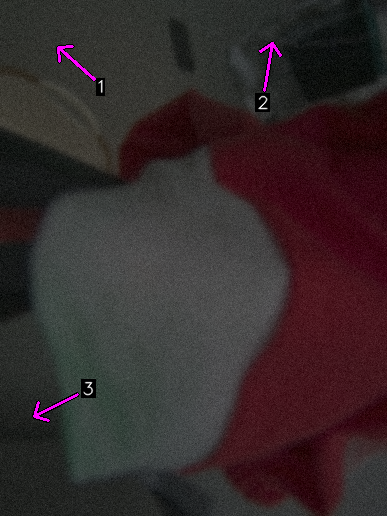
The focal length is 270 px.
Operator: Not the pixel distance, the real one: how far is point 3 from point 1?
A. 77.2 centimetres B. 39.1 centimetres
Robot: A. 77.2 centimetres
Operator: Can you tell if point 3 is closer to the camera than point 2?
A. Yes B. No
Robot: A. Yes
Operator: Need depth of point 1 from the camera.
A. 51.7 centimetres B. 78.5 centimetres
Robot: A. 51.7 centimetres
